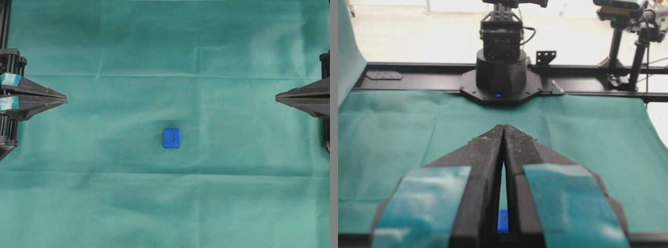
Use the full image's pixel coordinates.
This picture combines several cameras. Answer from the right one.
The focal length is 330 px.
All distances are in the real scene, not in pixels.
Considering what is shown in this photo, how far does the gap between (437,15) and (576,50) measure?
63.94 inches

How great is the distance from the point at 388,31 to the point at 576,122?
8.789ft

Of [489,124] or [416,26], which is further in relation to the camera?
[416,26]

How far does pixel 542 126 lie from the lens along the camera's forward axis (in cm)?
66.8

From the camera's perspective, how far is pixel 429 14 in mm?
3494

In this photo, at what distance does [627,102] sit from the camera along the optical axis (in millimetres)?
749

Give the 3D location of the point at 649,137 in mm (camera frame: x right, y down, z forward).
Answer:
(300, 30, 646)

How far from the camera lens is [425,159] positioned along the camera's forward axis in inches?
5.80

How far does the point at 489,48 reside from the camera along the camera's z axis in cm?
72.8

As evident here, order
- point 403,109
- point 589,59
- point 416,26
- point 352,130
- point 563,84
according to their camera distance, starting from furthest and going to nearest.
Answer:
point 416,26 > point 589,59 > point 563,84 > point 403,109 > point 352,130

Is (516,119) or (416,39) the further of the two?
(416,39)

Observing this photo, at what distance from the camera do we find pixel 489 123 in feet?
2.22

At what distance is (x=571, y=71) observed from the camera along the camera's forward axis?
905mm

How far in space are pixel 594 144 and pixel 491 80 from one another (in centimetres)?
61.4

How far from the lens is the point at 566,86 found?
83.8 cm

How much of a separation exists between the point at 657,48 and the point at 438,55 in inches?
60.30

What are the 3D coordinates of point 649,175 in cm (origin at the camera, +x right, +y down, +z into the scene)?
(4.5, 1.6, 9.7)
